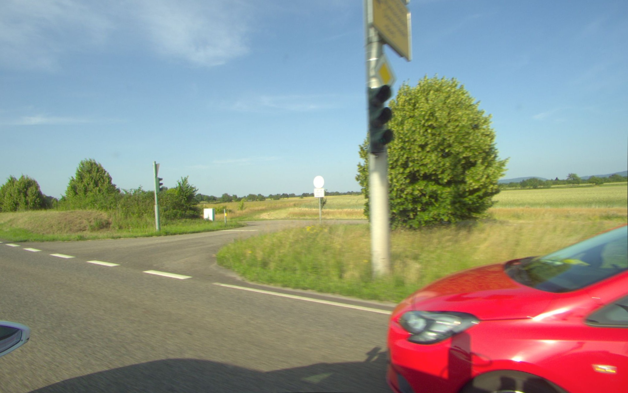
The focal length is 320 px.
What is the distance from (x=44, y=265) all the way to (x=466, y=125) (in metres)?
14.9

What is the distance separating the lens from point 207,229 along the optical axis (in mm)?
20445

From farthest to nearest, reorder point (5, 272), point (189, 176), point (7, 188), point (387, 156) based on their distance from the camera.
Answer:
point (7, 188) > point (189, 176) > point (5, 272) > point (387, 156)

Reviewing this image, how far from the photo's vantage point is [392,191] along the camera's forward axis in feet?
44.3

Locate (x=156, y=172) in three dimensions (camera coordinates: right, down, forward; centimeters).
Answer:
(-930, -172, 1888)

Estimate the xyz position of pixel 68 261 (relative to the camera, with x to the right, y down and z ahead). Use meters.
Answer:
(-7.37, 1.70, 9.62)

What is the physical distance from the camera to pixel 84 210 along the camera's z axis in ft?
76.1

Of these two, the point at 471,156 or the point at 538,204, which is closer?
the point at 471,156

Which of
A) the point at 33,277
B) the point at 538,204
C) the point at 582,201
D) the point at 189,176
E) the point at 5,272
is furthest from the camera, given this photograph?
the point at 538,204

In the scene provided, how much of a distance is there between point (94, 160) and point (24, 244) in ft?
76.9

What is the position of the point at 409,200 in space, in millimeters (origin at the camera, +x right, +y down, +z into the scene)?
(4059, -69, 13628)

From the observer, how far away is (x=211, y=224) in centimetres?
2359

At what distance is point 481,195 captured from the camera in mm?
13026

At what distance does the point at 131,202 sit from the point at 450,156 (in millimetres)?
22001

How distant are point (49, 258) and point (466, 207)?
15.4 meters

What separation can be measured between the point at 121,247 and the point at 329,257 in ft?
32.1

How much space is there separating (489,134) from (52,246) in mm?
19140

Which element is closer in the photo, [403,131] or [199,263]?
[199,263]

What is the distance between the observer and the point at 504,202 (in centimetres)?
4231

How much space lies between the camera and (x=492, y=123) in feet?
47.0

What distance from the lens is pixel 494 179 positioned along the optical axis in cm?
1344

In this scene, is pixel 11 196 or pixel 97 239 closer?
pixel 97 239

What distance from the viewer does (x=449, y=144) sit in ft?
44.0
